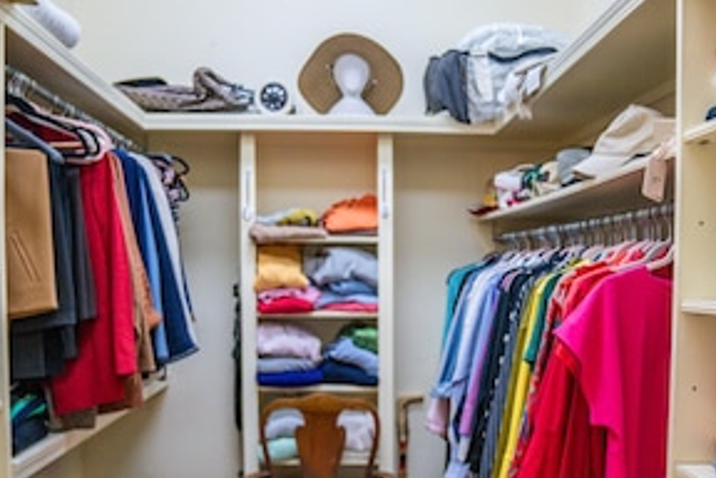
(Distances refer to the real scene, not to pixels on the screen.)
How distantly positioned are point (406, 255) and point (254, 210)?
665mm

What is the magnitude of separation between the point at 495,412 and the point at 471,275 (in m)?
0.78

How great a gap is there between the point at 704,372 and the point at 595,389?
208 mm

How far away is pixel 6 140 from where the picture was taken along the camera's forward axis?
1.66 metres

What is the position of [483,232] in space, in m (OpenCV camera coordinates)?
(0.55, -0.01, 2.96)

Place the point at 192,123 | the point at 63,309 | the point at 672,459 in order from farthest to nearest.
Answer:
1. the point at 192,123
2. the point at 63,309
3. the point at 672,459

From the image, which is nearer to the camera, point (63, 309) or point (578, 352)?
point (578, 352)

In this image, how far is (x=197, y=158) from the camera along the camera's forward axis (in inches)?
118

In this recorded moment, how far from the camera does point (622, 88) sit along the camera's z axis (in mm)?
1999

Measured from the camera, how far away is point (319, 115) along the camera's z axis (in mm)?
2725

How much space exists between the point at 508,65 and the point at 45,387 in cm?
177

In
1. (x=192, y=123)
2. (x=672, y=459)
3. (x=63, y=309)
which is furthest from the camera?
(x=192, y=123)

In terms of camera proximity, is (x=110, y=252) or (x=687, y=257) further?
(x=110, y=252)

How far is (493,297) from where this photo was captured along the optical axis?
208cm

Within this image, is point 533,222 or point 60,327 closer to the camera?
point 60,327

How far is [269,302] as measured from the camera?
268 cm

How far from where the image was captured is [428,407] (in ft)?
8.86

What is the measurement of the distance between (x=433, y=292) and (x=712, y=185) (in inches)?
69.8

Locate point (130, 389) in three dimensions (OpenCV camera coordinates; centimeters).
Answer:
(-58, 39, 177)

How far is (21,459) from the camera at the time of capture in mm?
1567

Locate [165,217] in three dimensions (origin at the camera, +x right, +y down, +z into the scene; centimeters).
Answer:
(-59, -5, 222)

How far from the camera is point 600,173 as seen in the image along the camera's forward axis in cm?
166

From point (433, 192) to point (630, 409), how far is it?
171cm
